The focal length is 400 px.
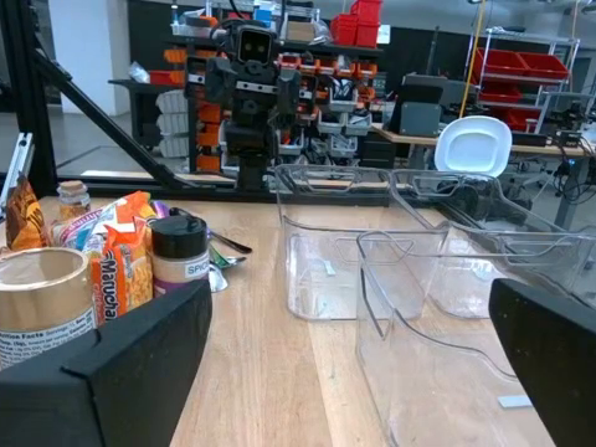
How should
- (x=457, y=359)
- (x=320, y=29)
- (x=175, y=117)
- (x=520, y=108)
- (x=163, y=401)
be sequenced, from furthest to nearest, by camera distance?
1. (x=520, y=108)
2. (x=175, y=117)
3. (x=320, y=29)
4. (x=457, y=359)
5. (x=163, y=401)

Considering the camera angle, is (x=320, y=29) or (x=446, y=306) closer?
(x=446, y=306)

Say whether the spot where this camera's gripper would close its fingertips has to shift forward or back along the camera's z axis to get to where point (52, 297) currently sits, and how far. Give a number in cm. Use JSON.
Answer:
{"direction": "forward", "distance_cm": 13.3}

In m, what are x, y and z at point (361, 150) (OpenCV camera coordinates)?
(0.439, -0.494, 2.707)

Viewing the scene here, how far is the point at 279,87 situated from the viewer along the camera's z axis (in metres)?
0.541

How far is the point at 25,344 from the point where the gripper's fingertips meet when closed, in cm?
23.1

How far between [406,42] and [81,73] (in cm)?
411.2

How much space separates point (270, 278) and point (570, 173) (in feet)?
11.031

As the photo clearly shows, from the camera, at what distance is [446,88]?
2538 millimetres

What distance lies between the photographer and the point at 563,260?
432mm

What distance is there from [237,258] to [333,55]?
2199 millimetres

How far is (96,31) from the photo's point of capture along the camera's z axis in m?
4.833

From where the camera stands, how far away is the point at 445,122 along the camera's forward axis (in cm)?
268.2

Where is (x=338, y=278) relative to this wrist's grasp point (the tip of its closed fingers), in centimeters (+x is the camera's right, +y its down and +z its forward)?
(2.7, 3.7, 29.7)

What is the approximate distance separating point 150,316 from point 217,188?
0.700m

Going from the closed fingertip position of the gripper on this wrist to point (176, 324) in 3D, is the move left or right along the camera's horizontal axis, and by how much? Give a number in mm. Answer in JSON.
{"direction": "left", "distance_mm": 40}

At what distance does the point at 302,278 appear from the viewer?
41.4cm

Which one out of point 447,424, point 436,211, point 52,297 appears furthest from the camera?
point 436,211

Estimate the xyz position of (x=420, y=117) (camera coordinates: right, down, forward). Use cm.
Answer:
(77.6, -67.1, 249.5)

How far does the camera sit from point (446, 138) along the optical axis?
231.6 centimetres

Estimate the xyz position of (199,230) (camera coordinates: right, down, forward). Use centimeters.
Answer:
(-7.9, 0.6, 32.4)

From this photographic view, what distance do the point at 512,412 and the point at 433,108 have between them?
2433 millimetres

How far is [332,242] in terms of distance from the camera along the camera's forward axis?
38.8 cm

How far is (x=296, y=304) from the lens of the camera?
0.422 meters

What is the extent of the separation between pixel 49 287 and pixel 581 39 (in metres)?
6.590

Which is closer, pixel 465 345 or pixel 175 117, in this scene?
pixel 465 345

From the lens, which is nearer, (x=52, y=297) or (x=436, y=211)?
(x=52, y=297)
